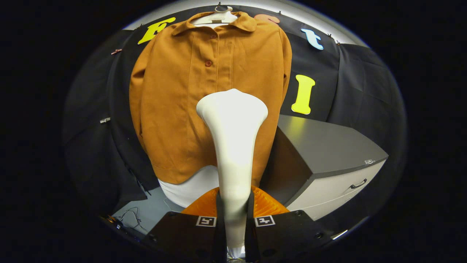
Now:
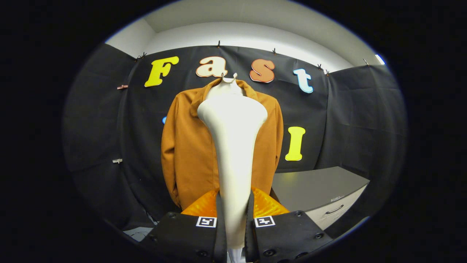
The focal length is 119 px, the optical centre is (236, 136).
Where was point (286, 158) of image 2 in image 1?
[293, 109]
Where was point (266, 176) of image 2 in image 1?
[269, 105]
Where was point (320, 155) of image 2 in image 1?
[330, 117]
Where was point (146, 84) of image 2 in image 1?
[139, 42]
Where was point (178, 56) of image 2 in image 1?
[175, 16]
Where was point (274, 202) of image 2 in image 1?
on the gripper
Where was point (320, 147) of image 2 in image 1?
[330, 108]
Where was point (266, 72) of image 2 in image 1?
[271, 23]
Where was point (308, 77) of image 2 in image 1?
[318, 38]
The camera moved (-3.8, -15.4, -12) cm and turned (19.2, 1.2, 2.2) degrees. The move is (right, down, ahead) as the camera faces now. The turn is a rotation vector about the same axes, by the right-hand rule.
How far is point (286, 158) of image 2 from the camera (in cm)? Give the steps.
In image 1: (293, 109)
Lens distortion: too large to triangulate
Depth by eye ~ 88.9 cm
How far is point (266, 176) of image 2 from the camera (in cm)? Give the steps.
In image 1: (269, 105)
Lens distortion: too large to triangulate
Depth by eye ~ 38.7 cm
